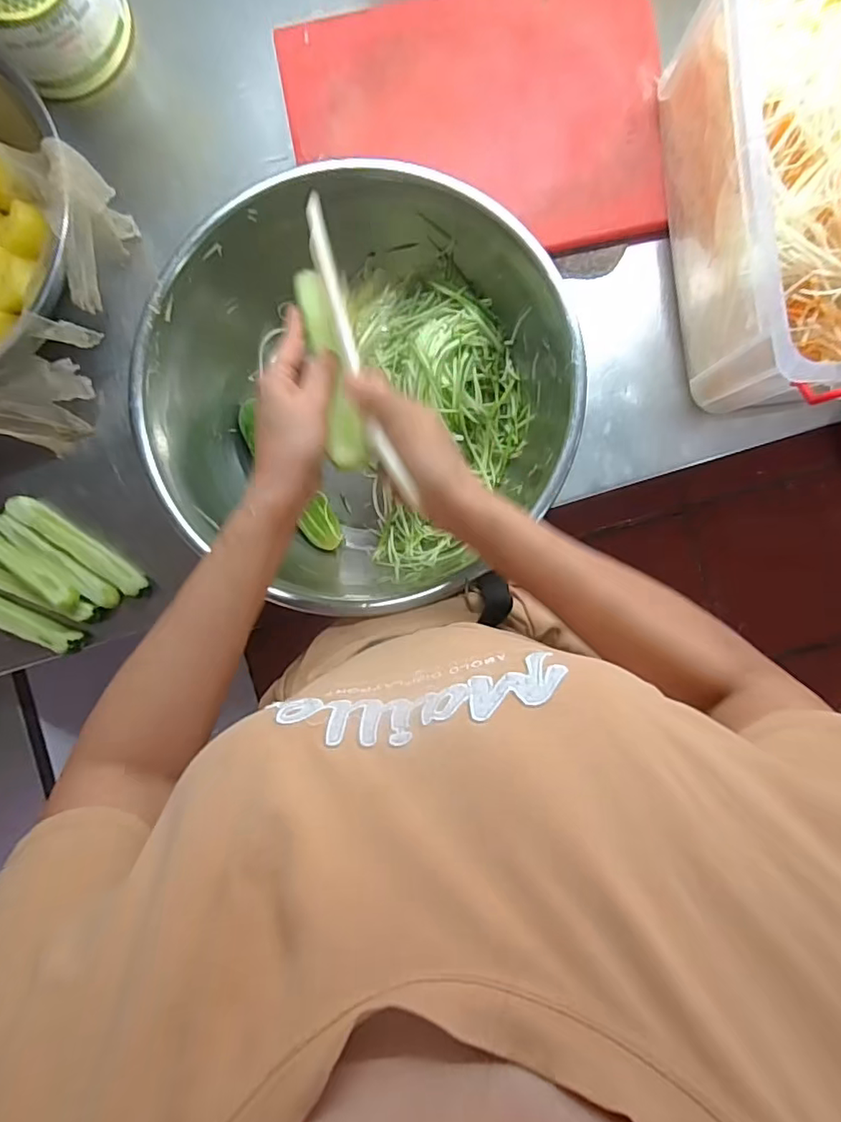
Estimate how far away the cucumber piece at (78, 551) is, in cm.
62.0
